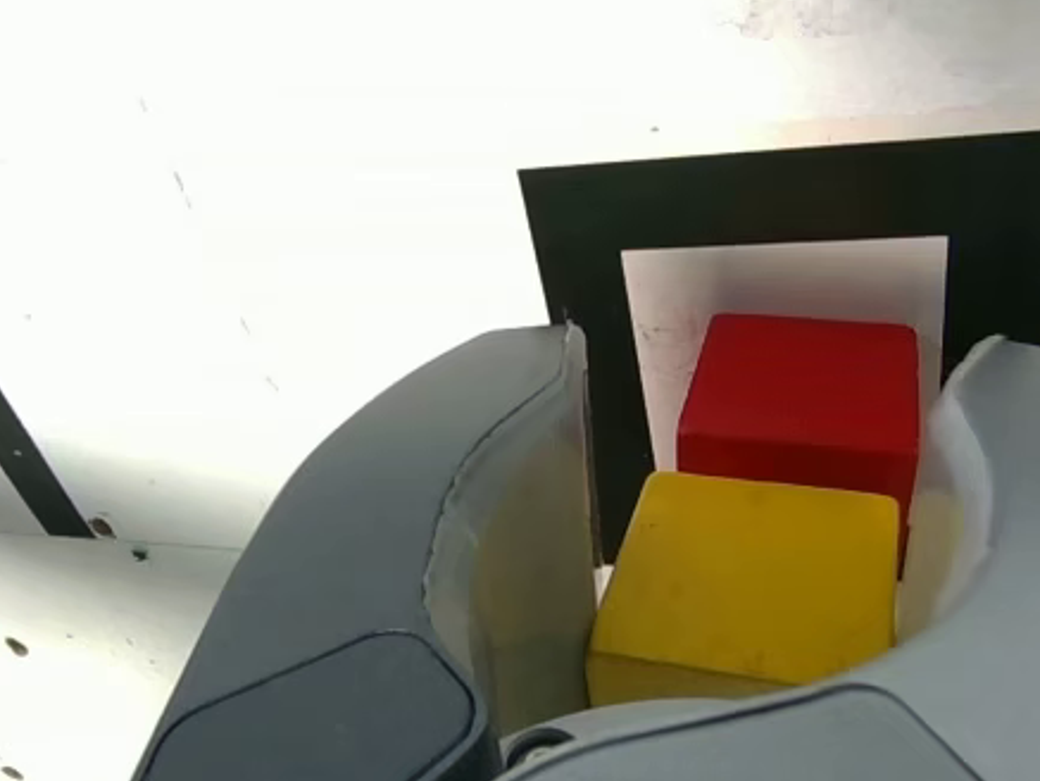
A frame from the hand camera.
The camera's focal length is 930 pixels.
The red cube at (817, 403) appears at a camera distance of 6.3 inches.
